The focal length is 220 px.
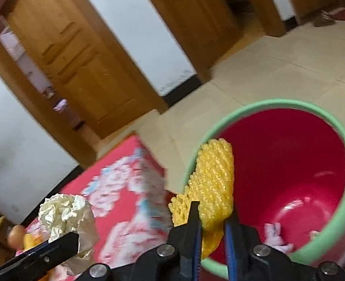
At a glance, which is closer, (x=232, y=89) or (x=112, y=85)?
(x=232, y=89)

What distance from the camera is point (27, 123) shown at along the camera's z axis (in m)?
1.688

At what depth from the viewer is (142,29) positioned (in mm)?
1564

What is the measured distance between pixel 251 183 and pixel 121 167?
0.812ft

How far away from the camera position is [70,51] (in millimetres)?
1810

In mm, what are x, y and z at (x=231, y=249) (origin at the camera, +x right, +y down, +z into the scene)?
(22, 43, 77)

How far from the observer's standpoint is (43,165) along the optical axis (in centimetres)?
191.0

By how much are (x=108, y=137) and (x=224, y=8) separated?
1.869 metres

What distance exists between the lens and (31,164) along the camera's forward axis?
1.866 meters

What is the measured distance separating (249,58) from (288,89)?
717mm

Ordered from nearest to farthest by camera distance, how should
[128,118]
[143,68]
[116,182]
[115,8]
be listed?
[116,182]
[115,8]
[143,68]
[128,118]

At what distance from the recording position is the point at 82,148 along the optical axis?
2.040 meters

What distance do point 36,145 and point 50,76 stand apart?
0.696 m

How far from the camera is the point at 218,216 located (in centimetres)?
10.1

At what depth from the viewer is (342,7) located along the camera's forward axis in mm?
1568

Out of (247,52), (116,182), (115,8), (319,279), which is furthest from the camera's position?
(247,52)

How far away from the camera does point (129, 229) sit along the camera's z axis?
280 millimetres

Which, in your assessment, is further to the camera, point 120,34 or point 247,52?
point 247,52

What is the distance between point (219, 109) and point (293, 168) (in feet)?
3.679

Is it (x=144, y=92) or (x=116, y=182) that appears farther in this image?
(x=144, y=92)

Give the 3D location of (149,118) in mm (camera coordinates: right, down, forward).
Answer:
(-208, -195, 2001)

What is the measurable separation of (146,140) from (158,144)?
0.189 meters

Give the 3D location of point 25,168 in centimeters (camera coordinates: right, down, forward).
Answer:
(-149.8, 24.8, 186.4)
